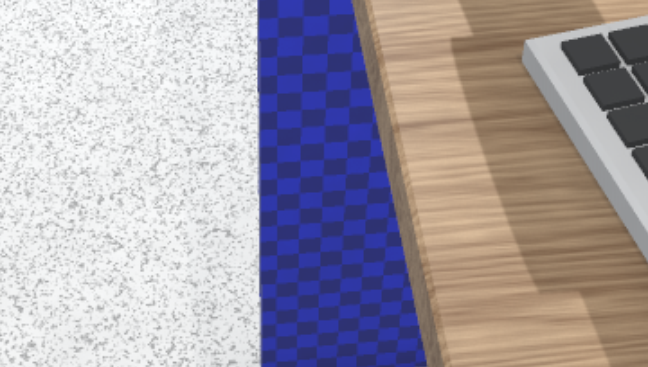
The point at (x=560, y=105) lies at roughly 52 cm from the camera.
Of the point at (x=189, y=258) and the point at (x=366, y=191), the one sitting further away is the point at (x=189, y=258).
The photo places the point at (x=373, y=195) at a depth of 121 cm.
